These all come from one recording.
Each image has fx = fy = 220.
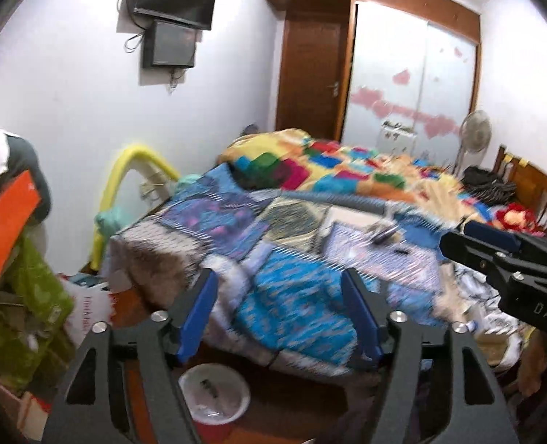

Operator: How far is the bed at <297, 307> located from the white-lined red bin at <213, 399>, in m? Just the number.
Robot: 0.47
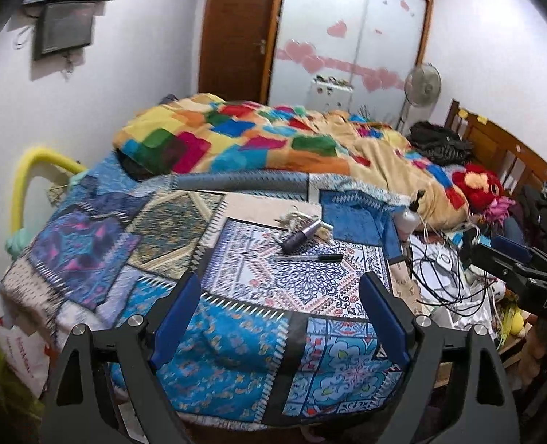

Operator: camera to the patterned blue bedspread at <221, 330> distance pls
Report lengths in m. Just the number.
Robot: 0.28
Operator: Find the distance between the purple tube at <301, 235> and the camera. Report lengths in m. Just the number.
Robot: 0.38
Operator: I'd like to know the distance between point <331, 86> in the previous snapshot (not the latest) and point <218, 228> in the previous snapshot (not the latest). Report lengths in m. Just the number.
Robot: 2.76
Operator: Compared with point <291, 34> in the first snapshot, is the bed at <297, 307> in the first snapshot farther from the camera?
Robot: No
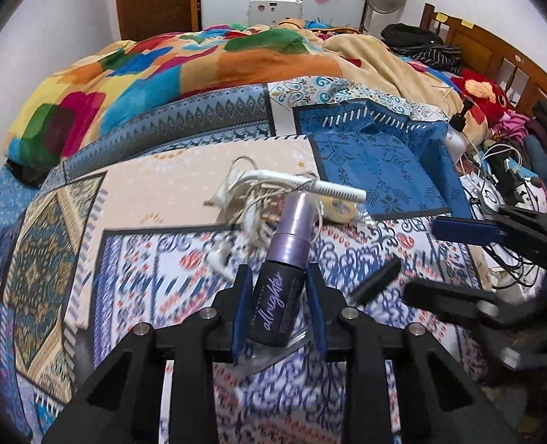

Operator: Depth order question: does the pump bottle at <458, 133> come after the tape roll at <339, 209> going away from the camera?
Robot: Yes
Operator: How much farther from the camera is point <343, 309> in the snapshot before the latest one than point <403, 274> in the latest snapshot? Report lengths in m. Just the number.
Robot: 0.18
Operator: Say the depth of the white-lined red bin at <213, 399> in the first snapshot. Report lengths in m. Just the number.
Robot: 0.52
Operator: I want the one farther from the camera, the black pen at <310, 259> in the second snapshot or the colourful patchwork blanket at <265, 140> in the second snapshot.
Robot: colourful patchwork blanket
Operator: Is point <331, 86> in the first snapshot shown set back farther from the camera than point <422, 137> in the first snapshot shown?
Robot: Yes
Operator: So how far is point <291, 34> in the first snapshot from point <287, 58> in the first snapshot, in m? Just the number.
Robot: 0.38
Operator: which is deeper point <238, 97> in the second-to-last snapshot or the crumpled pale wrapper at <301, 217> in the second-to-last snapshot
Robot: point <238, 97> in the second-to-last snapshot
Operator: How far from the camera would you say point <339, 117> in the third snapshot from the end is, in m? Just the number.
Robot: 2.10
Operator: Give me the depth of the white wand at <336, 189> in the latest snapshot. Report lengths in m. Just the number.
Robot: 0.14
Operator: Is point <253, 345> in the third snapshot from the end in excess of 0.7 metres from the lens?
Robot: No
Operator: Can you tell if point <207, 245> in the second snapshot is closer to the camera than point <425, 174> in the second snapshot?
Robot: Yes
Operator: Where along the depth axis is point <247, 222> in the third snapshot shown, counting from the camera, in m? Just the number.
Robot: 0.15
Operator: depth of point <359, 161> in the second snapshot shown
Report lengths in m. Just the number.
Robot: 0.69
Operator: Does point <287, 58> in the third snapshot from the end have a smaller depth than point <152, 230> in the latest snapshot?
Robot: No
